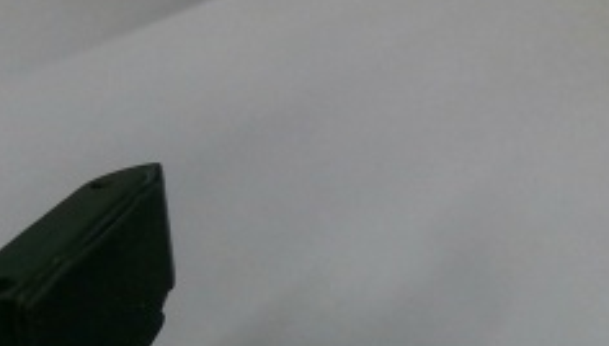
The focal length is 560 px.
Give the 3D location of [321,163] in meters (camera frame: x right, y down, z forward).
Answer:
(0.005, -0.003, 0.163)

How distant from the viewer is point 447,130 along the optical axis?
0.172 meters

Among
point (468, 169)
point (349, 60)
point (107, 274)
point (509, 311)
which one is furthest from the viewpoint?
point (349, 60)

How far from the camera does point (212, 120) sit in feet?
0.569

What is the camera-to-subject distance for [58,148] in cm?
16.6

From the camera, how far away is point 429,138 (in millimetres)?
170

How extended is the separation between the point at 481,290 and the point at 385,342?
28mm

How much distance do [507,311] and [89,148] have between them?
0.402 feet

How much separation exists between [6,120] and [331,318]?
4.44 inches

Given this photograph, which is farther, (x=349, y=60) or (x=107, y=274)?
(x=349, y=60)

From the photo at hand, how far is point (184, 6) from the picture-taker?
0.207 meters

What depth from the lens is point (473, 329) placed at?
13.2cm

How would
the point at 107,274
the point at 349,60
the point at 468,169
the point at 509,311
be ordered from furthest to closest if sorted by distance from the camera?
the point at 349,60, the point at 468,169, the point at 509,311, the point at 107,274

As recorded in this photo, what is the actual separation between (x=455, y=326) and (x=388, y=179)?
46mm

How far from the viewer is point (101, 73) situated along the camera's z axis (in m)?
0.185

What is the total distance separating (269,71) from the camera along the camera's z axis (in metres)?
0.187

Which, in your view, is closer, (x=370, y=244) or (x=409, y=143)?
(x=370, y=244)

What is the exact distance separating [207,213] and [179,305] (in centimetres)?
2.7

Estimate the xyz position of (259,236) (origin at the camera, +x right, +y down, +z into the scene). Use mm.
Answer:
(-11, 16, 148)

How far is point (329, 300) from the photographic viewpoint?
0.450ft

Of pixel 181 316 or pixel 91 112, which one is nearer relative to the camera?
pixel 181 316

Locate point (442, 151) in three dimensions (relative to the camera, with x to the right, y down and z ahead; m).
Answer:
(0.042, -0.007, 0.166)

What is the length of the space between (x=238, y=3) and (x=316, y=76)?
48mm
